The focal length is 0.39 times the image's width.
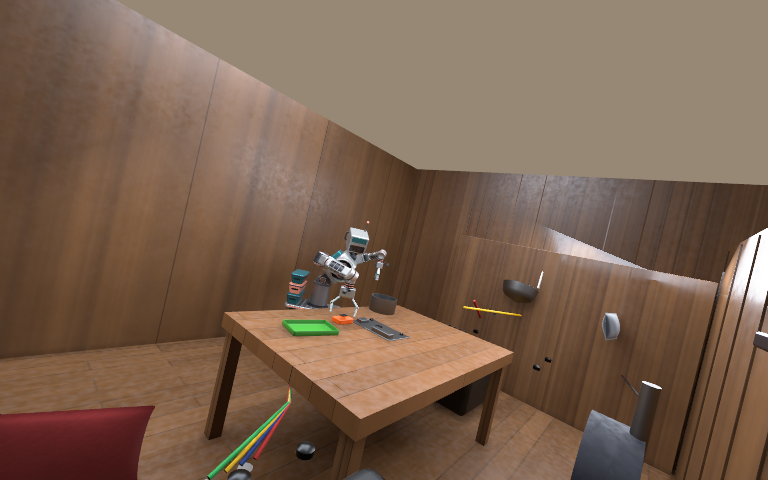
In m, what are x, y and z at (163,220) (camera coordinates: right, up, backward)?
(-1.776, 0.157, -2.544)

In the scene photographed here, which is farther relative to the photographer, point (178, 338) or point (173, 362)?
point (178, 338)

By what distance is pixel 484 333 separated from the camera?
138.98 inches

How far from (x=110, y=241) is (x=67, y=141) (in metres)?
0.706

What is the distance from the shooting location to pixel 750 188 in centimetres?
268.1

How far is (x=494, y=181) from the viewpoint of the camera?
4.113 metres

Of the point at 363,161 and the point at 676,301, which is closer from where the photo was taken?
the point at 676,301

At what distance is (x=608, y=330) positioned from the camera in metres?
2.586

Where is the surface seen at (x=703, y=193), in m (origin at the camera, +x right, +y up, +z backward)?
(2.891, 0.421, -2.859)

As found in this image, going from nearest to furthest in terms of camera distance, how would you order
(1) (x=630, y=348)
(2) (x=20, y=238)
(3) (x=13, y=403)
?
(3) (x=13, y=403) → (2) (x=20, y=238) → (1) (x=630, y=348)

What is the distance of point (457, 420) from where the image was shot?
8.384 feet

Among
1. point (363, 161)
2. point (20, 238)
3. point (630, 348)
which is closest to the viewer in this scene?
point (20, 238)

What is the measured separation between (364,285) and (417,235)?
109.1 centimetres

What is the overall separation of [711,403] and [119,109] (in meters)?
4.406

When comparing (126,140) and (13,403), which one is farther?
(126,140)

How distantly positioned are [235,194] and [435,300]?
9.408 ft

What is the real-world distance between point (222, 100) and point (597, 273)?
3703mm

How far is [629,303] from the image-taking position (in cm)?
277.0

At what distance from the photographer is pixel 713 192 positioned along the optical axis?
2.819 metres

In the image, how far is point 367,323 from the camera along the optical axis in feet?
7.126

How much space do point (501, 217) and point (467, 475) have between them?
9.357 feet

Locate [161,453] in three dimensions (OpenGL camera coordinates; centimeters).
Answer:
(-112.0, -107.5, -159.1)

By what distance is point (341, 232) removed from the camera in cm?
399.4
